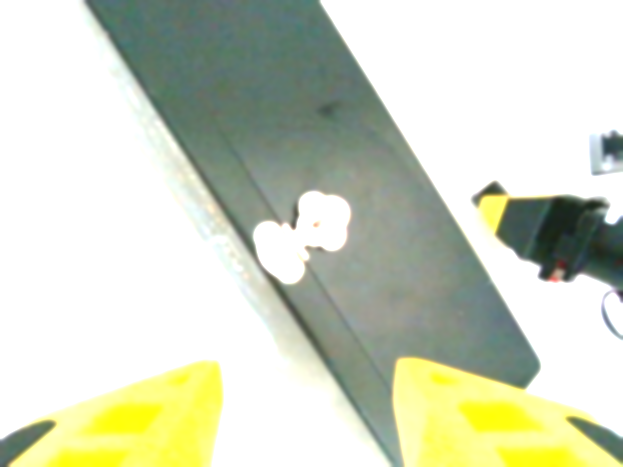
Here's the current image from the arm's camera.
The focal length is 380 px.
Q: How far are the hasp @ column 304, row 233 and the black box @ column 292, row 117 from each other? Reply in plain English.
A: The distance separating the hasp @ column 304, row 233 and the black box @ column 292, row 117 is roughly 45 mm.
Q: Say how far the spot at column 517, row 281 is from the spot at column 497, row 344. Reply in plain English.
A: The distance of the spot at column 517, row 281 from the spot at column 497, row 344 is about 276 mm.
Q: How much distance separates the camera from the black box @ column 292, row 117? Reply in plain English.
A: The estimated depth of the black box @ column 292, row 117 from the camera is 144 mm.
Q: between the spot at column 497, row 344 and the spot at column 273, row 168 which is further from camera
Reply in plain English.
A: Of the spot at column 497, row 344 and the spot at column 273, row 168, the one sitting further away is the spot at column 497, row 344.
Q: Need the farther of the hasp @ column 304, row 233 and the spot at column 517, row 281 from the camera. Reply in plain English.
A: In this photo, of the hasp @ column 304, row 233 and the spot at column 517, row 281, the more distant one is the spot at column 517, row 281.
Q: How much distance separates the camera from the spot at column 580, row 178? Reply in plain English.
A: The picture puts the spot at column 580, row 178 at a depth of 454 mm.
